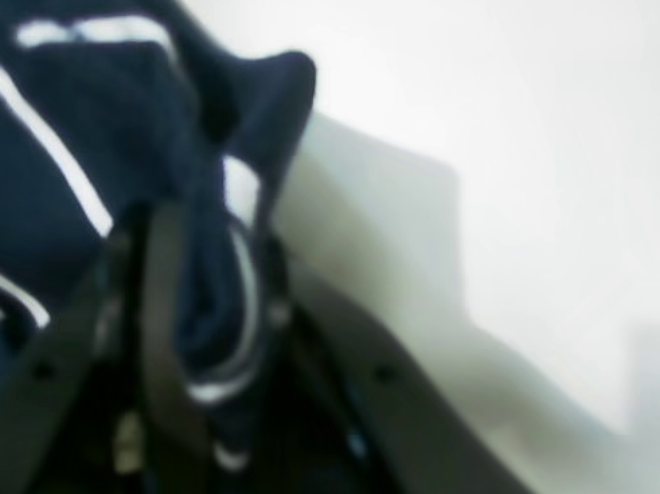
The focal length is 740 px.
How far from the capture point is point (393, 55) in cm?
14.6

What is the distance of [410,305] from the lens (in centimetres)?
14.4

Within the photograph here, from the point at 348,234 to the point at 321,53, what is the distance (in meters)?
0.035

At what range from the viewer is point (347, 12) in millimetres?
148

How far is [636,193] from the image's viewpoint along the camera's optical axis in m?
0.137

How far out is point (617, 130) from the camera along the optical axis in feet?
0.454

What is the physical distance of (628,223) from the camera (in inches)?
5.41

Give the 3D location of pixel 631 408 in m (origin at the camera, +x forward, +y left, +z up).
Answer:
(0.136, -0.051, -0.029)

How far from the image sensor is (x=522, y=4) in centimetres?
14.3

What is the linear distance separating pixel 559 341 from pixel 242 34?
0.272 ft

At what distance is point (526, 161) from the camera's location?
141 millimetres

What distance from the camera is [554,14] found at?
0.463 ft

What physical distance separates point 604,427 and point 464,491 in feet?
0.258

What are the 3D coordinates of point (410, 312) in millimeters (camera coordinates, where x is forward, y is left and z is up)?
(144, -15, -13)

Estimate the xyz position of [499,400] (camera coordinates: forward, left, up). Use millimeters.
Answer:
(141, -30, -29)
